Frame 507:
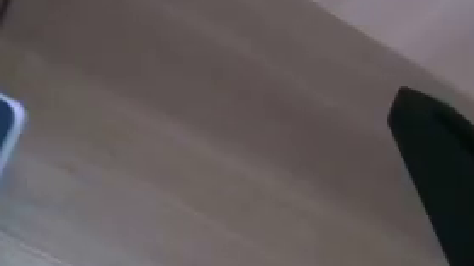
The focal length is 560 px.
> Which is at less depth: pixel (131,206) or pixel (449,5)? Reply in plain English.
Comparing how far pixel (131,206) and pixel (449,5) are from the camera, the nearer is pixel (131,206).
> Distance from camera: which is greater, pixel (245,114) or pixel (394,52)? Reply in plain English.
Seen from the camera, of pixel (245,114) and pixel (394,52) the further one is pixel (394,52).
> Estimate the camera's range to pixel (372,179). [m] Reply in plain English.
Pixel (372,179) appears at a camera distance of 0.526 m.
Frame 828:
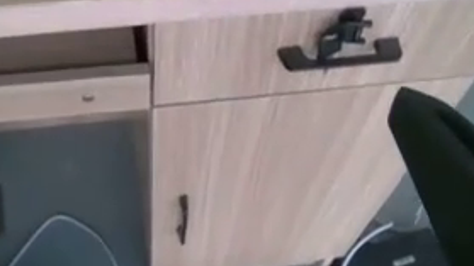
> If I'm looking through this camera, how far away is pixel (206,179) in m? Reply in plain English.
Along the camera's viewing axis, pixel (206,179) is 0.698 m out.
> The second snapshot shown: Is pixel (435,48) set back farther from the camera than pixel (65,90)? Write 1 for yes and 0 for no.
1
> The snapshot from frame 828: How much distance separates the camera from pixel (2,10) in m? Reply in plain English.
Pixel (2,10) lies at roughly 0.378 m from the camera.
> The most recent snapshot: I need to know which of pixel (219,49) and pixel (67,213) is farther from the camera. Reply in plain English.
Comparing pixel (67,213) and pixel (219,49), the more distant object is pixel (67,213).
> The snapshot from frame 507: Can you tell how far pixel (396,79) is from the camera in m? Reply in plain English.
Relative to the camera, pixel (396,79) sits at a depth of 0.578 m.
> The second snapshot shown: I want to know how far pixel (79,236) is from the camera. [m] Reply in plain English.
Pixel (79,236) sits 1.045 m from the camera.
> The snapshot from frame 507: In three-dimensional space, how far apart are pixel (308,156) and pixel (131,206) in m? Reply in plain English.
Straight-line distance, pixel (308,156) to pixel (131,206): 0.178 m.
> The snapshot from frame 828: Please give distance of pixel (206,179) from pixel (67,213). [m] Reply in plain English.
The Euclidean distance from pixel (206,179) to pixel (67,213) measures 0.482 m.
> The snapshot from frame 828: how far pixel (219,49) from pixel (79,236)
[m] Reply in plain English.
The distance of pixel (219,49) from pixel (79,236) is about 0.680 m.
